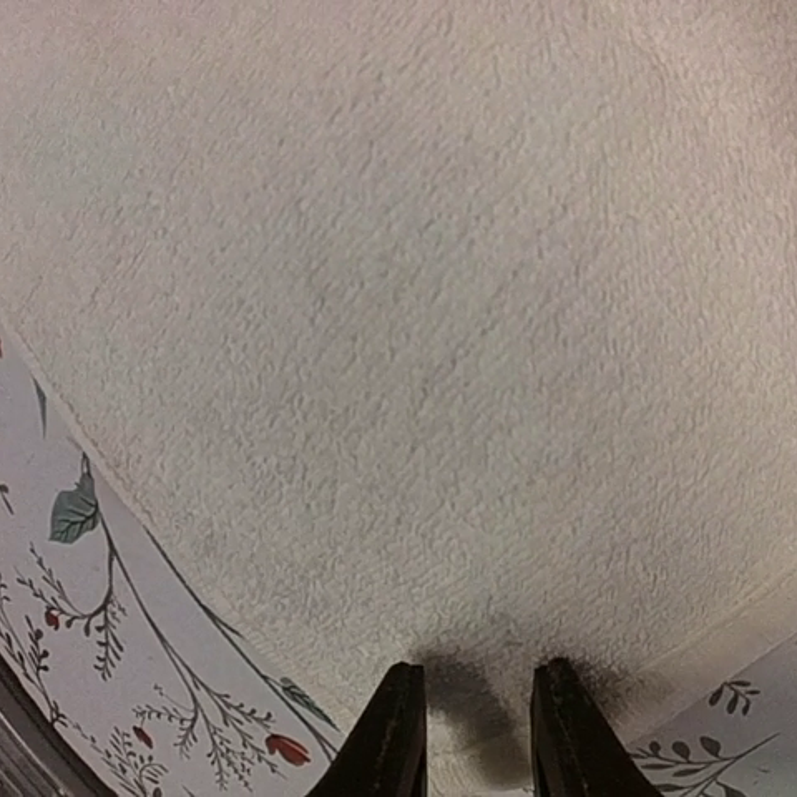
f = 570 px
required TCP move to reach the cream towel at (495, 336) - Right: 0.2 centimetres; up: 6.0 centimetres; forward: 1.4 centimetres
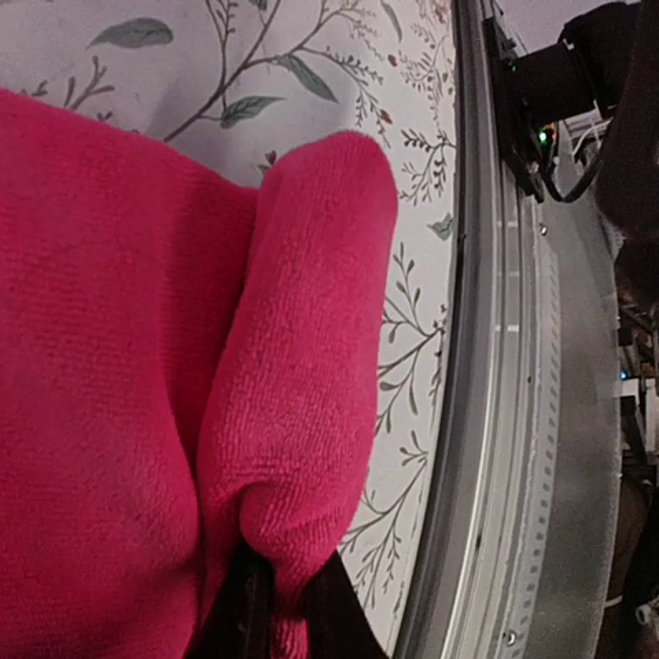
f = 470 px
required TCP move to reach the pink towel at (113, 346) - Left: 3.0 centimetres; up: 5.0 centimetres; forward: 0.5 centimetres
